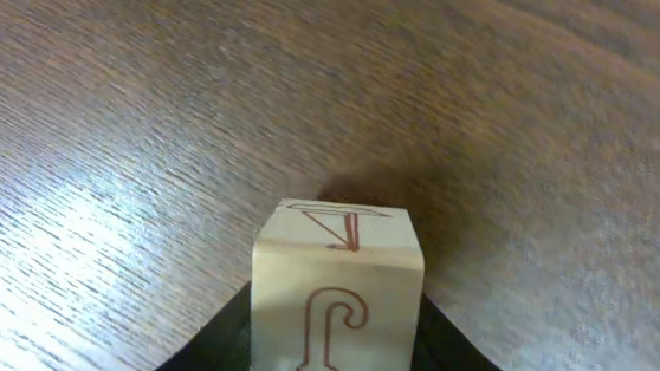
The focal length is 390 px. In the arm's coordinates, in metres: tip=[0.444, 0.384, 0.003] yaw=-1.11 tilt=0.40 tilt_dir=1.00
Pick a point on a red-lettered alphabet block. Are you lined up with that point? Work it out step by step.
Red-lettered alphabet block: pixel (338, 267)
Spot straight below the gripper: (328, 300)
Offset right in the image ~ 0.008 m
Offset up in the image ~ 0.018 m
Image right, in the arm's axes = (cos(yaw), sin(yaw)) = (cos(-1.11), sin(-1.11)) = (0.445, -0.896)
Image up, in the arm's axes = (-sin(yaw), cos(yaw)) = (0.896, 0.445)
Move = offset right * image right + offset up * image up = 0.008 * (0.445, -0.896) + 0.018 * (0.896, 0.445) = (0.020, 0.001) m
Target = tip + move = (0.444, 0.384) + (0.020, 0.001) = (0.464, 0.385) m
Length of the move = sqrt(0.020**2 + 0.001**2) = 0.02002 m
Lined up (within 0.02 m)? 0.02002 >= 0.02, so no
